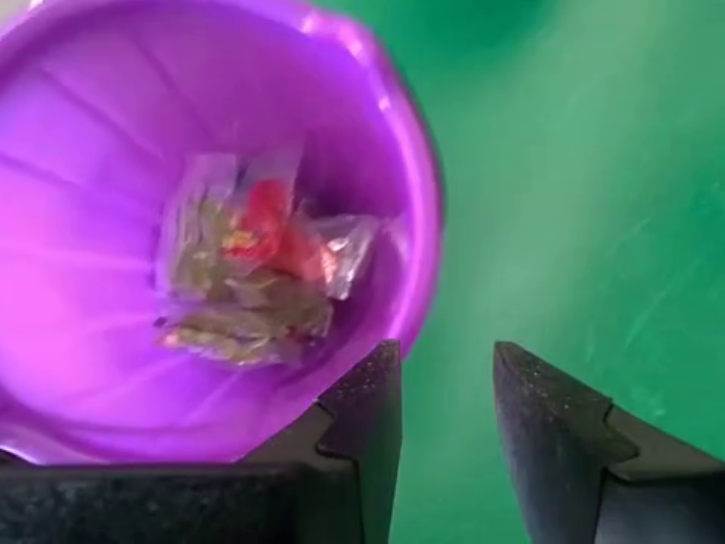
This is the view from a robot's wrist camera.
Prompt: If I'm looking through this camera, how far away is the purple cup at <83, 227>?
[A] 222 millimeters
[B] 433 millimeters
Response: A

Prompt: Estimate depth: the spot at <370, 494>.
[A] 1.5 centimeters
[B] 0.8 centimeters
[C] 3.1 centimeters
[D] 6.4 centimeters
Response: D

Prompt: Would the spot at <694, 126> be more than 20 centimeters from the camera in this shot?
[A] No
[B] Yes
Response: B

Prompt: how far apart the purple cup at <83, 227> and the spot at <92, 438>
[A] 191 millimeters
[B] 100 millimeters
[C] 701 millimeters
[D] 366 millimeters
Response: B

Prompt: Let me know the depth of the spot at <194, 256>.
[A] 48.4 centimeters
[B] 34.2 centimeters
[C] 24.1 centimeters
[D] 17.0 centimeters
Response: C

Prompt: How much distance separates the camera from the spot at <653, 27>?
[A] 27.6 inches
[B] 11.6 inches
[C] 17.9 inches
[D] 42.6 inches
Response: B

